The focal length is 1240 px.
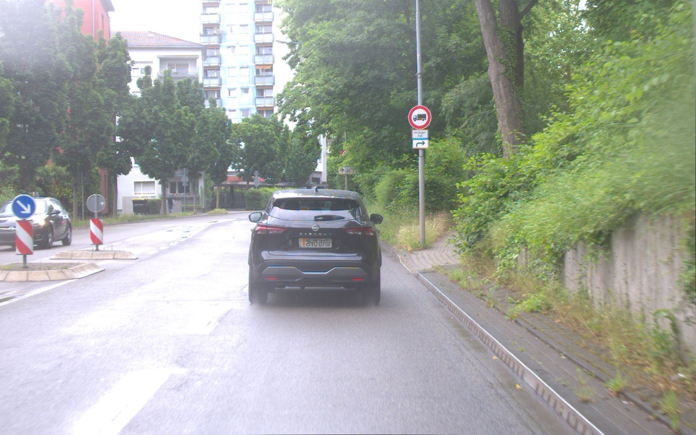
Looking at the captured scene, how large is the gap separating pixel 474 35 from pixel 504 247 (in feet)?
77.3

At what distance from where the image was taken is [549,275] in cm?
1434

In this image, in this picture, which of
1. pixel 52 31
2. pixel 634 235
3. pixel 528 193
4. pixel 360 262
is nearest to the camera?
pixel 634 235

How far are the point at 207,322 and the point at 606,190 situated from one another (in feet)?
17.6

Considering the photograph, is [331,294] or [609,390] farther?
[331,294]

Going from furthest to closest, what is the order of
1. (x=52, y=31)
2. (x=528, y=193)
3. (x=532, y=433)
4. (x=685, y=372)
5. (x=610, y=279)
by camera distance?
(x=52, y=31)
(x=528, y=193)
(x=610, y=279)
(x=685, y=372)
(x=532, y=433)

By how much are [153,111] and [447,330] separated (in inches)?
2520

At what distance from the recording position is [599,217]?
11369mm

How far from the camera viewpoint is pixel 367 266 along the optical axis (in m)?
16.1

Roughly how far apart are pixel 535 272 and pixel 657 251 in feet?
20.6

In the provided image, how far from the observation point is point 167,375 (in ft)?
34.2

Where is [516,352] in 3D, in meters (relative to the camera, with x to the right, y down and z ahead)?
(1.54, 1.25, 11.24)

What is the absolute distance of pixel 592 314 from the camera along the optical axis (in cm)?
1197

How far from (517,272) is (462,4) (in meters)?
28.2

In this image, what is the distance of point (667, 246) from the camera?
968 cm

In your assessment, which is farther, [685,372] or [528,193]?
[528,193]

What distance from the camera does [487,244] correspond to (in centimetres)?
2018

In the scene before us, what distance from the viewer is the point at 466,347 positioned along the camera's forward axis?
12511 millimetres

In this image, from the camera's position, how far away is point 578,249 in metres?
13.1

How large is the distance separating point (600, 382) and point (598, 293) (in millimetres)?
3149

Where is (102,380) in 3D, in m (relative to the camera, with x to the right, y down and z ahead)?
(-1.96, 1.34, 10.02)

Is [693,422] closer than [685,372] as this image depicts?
Yes

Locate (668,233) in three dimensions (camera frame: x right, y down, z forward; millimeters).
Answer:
(2501, 160, 9632)
